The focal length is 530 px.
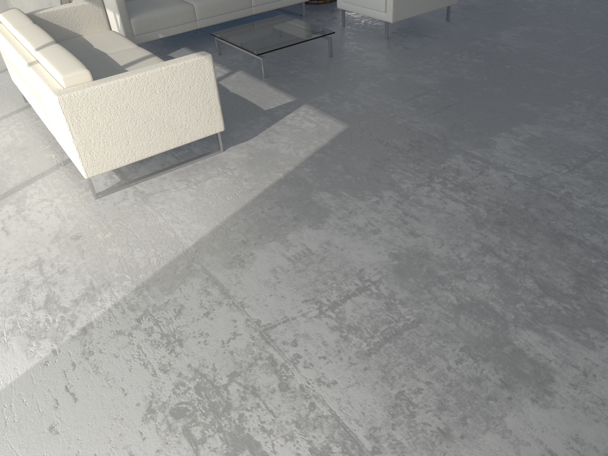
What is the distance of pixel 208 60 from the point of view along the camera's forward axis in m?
2.74

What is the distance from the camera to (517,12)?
16.1ft

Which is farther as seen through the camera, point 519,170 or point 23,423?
point 519,170

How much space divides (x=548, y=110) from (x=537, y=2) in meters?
2.53

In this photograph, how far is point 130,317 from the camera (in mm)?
2062

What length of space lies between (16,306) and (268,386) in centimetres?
115

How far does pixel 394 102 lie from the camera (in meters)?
3.50

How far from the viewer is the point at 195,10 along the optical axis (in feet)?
15.0

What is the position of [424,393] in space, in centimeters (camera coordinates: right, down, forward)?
(39, 53, 169)

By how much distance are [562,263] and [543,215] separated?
33 cm

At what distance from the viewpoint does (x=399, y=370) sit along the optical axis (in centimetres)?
177

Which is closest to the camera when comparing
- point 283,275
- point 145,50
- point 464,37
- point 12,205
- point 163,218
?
point 283,275

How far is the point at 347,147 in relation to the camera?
10.00 ft

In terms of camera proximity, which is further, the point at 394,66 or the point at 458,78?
the point at 394,66

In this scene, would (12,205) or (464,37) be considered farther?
(464,37)

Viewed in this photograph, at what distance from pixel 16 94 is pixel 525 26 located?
14.0 feet

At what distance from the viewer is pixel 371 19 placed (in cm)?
507

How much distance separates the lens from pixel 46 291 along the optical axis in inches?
87.5

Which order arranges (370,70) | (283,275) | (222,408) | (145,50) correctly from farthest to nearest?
(370,70) > (145,50) > (283,275) > (222,408)

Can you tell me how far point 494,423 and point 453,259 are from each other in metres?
0.76

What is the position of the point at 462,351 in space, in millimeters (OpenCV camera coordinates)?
(548, 425, 1815)

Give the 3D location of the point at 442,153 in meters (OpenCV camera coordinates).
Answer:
(0.77, -0.41, 2.91)

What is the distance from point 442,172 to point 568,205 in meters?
0.62
